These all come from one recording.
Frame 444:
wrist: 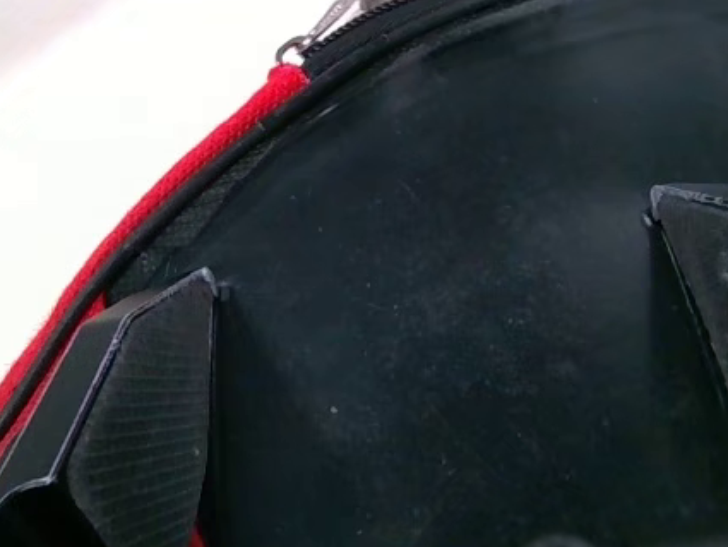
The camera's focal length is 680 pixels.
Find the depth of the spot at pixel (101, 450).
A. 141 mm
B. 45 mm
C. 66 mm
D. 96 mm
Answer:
C
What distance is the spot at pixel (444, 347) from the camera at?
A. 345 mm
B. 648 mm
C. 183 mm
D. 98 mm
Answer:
D
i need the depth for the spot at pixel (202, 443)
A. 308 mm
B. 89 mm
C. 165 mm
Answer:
B
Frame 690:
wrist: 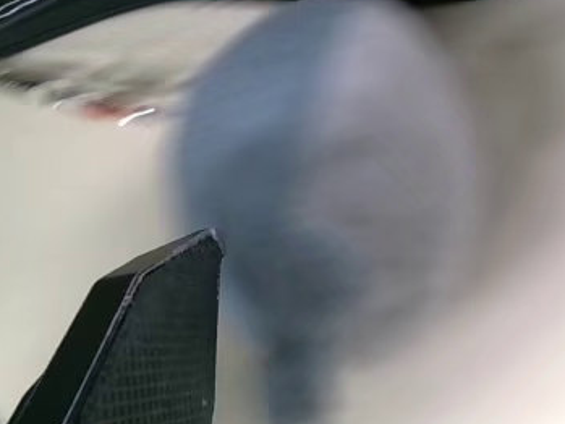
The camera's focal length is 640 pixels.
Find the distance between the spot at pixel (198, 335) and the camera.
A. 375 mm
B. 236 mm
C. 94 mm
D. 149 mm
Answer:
C
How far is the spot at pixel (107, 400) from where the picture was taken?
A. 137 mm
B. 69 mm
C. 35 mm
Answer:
B
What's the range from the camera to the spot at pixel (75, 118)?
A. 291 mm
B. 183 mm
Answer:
B
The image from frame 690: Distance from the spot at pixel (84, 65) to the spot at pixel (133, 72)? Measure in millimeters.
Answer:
13 mm
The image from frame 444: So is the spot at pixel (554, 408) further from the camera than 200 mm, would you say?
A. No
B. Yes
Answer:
A
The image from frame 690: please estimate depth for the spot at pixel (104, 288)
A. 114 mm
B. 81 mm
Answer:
B
